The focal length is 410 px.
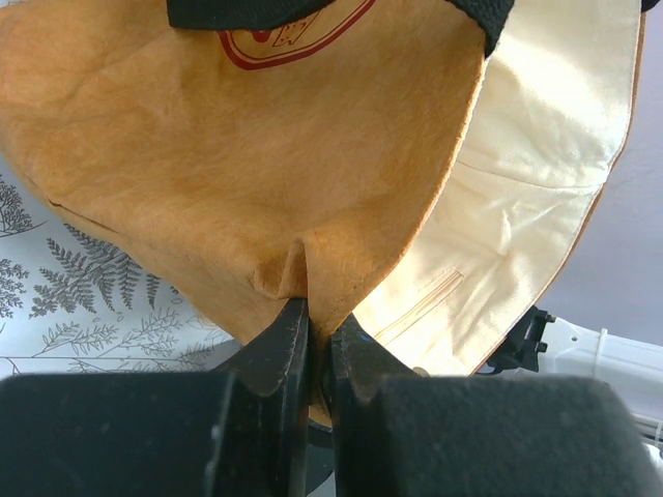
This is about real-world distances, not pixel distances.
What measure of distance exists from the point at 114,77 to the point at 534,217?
11.74 inches

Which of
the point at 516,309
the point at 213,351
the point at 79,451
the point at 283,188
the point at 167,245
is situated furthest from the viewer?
the point at 213,351

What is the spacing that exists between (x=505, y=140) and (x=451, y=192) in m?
0.056

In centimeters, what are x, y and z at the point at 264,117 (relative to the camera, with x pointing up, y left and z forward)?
(7.5, 3.3, 22.6)

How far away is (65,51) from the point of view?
0.850 ft

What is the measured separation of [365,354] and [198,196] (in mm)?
137

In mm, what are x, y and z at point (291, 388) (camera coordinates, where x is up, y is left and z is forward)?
(-26, 6, 77)

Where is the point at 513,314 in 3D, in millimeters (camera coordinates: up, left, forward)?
(-46, -141, 299)

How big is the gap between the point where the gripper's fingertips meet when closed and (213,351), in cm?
24.9

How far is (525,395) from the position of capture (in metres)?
0.032

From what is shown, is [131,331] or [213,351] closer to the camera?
[131,331]

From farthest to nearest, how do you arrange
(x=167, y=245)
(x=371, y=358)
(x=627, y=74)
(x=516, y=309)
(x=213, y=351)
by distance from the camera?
(x=213, y=351), (x=516, y=309), (x=627, y=74), (x=167, y=245), (x=371, y=358)

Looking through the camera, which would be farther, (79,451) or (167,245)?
(167,245)

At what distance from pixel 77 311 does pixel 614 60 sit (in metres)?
0.380

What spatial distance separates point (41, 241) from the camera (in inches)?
10.72

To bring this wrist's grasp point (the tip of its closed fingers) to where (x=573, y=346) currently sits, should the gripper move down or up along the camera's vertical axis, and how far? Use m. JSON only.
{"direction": "down", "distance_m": 0.103}

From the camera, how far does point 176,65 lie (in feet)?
0.824

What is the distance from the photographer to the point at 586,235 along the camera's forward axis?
74.8cm

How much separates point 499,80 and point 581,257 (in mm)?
661

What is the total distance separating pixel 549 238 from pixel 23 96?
363mm

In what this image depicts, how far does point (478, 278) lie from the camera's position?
312mm

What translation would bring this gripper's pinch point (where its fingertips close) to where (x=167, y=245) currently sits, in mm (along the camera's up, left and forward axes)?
(21, 66, 26)

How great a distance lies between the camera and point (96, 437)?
1.19 inches

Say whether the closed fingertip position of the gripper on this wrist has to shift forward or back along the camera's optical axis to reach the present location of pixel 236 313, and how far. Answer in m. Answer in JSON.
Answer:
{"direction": "forward", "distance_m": 0.025}

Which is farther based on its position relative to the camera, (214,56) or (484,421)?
(214,56)

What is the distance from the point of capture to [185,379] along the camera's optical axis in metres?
0.033

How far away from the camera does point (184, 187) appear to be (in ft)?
0.666
